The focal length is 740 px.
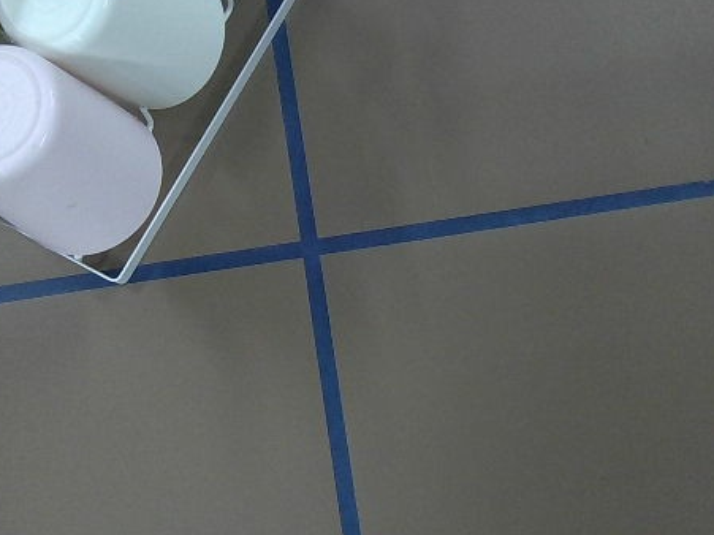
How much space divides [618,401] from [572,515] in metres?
0.068

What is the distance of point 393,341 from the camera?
42.1 centimetres

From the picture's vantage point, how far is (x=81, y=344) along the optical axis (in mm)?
418

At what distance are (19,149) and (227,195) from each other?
171mm

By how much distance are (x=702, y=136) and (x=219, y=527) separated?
1.168 ft

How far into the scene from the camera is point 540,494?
0.410 metres

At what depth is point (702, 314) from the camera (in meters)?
0.424

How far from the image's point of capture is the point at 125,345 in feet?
1.373

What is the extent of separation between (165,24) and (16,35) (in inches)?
2.34

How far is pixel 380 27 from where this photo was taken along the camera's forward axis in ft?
1.458

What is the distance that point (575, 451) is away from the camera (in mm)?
414

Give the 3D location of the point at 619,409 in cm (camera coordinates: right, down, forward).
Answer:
(14.6, 7.9, 41.7)

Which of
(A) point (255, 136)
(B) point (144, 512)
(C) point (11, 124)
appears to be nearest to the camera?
(C) point (11, 124)

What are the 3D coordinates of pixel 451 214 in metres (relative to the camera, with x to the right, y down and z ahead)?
(0.055, -0.031, 0.430)

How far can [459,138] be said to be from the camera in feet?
1.430

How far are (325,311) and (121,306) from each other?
118 millimetres

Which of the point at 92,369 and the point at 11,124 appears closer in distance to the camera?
the point at 11,124

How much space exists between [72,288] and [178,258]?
0.064 m

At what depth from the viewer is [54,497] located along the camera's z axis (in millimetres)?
407

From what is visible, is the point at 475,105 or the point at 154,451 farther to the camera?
the point at 475,105

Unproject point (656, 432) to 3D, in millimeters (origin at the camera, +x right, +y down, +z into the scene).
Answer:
(166, 92, 415)

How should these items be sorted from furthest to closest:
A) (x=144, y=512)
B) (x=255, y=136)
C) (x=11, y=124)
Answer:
1. (x=255, y=136)
2. (x=144, y=512)
3. (x=11, y=124)
